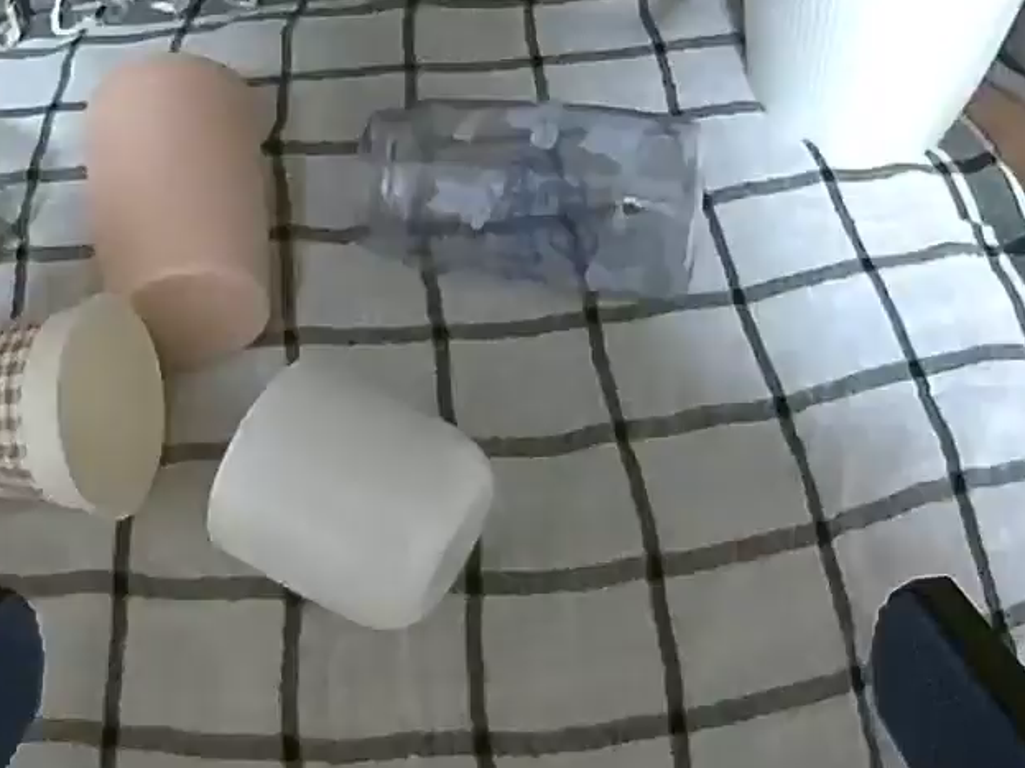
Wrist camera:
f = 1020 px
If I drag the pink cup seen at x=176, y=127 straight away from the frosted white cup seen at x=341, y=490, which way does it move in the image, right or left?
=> Left
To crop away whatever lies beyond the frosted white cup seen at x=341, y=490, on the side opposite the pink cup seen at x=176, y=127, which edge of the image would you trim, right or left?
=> Right
